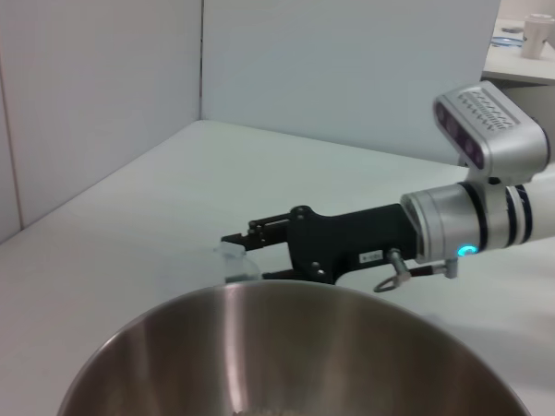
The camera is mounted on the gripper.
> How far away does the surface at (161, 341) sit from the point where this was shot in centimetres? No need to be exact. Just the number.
32
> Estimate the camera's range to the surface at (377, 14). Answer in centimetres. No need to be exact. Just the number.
75
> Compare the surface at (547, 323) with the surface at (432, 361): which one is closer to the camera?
surface at (432, 361)
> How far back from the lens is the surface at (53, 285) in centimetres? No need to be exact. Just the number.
47
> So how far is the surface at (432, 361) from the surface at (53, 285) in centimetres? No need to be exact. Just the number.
32
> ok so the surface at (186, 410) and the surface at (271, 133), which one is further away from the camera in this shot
surface at (271, 133)
